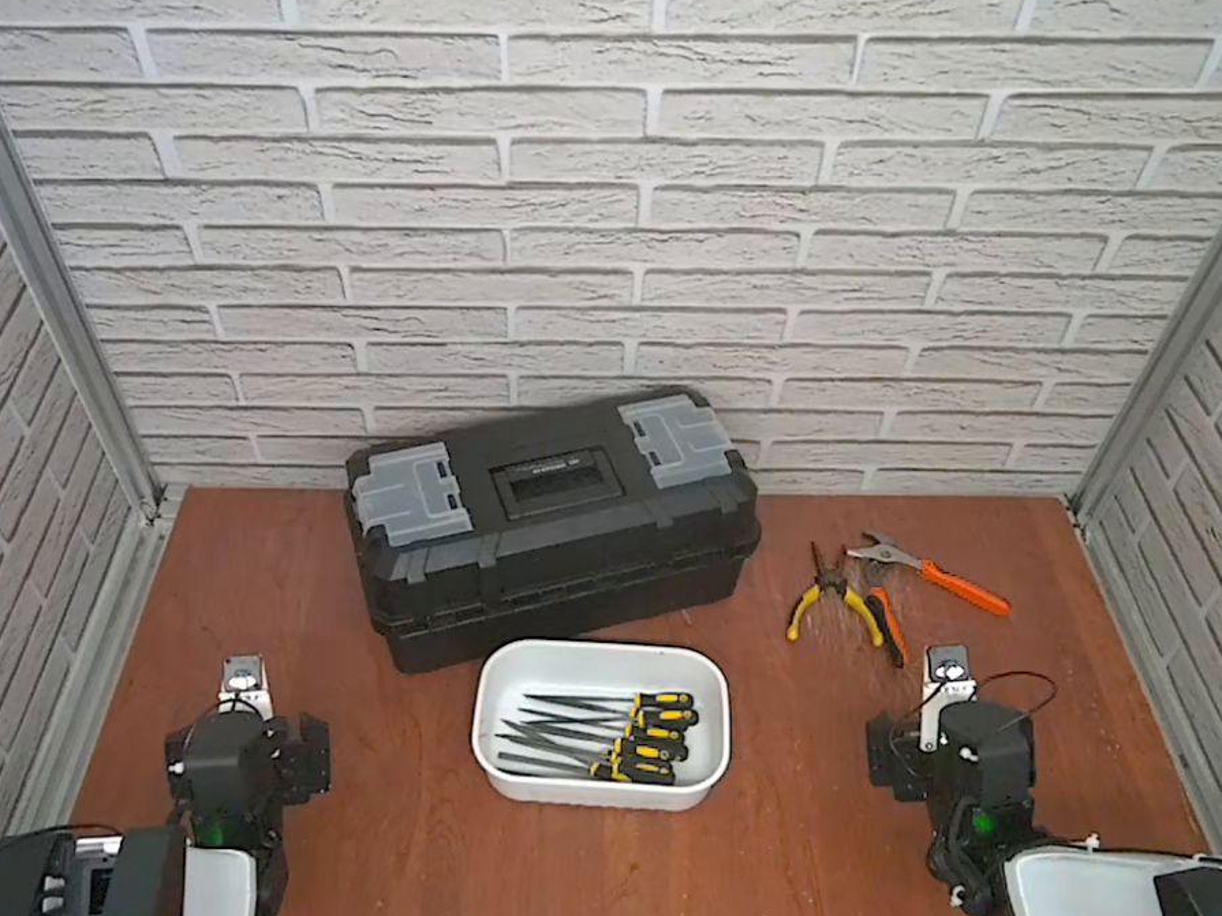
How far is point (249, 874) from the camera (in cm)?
68.9
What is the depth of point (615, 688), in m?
1.044
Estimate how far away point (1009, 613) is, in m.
1.115
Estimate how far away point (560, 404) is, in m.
1.165
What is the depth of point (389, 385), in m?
1.148
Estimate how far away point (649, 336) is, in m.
1.100
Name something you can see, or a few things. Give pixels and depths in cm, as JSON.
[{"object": "black plastic toolbox", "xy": [627, 509], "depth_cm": 98.0}]
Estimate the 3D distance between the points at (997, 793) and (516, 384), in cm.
68.6
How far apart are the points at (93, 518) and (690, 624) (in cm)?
69.6
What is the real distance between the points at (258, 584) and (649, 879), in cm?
56.8
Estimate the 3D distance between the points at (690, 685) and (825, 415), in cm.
39.7
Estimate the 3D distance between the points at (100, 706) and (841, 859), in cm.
77.8
